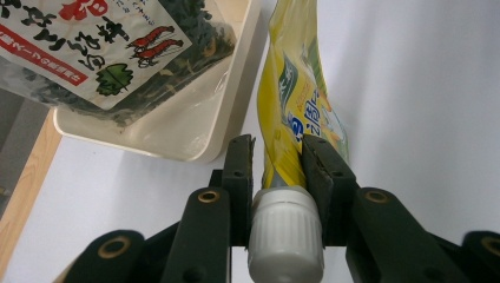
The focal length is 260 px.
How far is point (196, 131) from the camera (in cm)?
29.4
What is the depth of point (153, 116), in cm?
31.3
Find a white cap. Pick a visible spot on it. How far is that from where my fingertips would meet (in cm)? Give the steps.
Where the fingertips would meet: at (272, 158), depth ≈ 11.4 cm
White cap: at (285, 236), depth ≈ 7.1 cm
Forward = object depth - fingertip depth = 7.1 - 11.4 = -4.3 cm
Right of the fingertips ≈ 0.0 cm
Down from the fingertips ≈ 1.9 cm
Total distance = sqrt(forward^2 + right^2 + down^2) = sqrt((-4.3)^2 + 0.0^2 + 1.9^2) = 4.7 cm
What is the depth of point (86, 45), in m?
0.179
